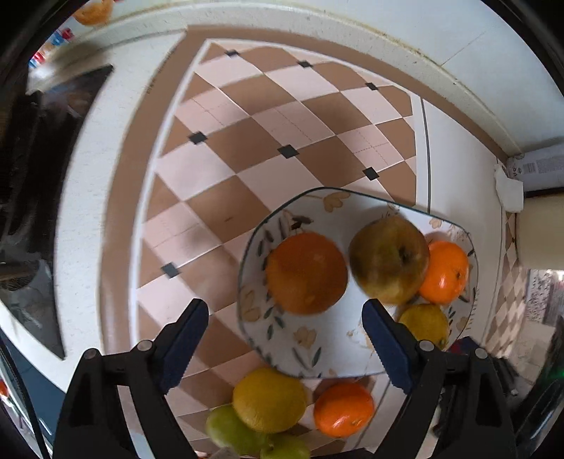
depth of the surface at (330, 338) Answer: 0.179 m
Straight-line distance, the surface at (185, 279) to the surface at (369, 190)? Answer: 0.187 m
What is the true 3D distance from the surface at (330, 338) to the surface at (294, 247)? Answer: 0.103 m
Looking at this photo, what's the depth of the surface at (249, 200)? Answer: 0.177 m
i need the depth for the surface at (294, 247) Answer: 0.132 m
